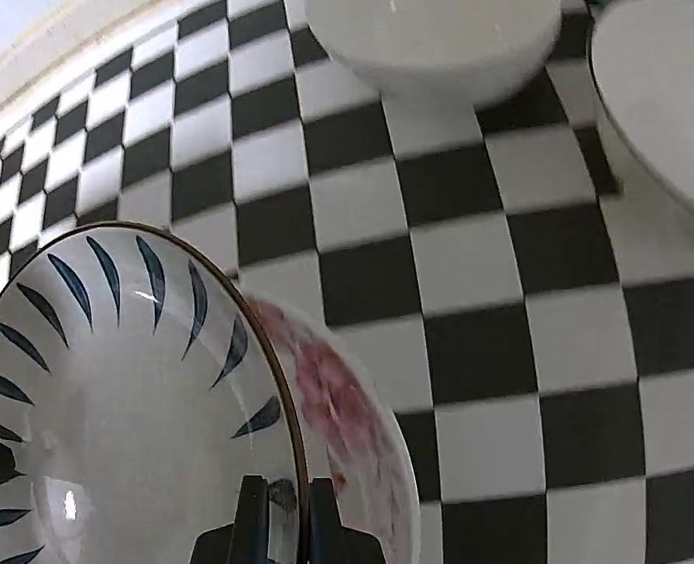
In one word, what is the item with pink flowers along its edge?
Plate

Is the point at <396, 153> or the point at <594, 345> the nearer one? Format: JSON
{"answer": "point at <594, 345>"}

Work out whether the point at <310, 160> or the point at <429, 485> is the more distant one. Format: JSON
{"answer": "point at <310, 160>"}

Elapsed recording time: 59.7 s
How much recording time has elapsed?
The elapsed recording time is 59.7 seconds.

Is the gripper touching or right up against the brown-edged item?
Yes, at its rim

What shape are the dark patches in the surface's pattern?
Roughly square

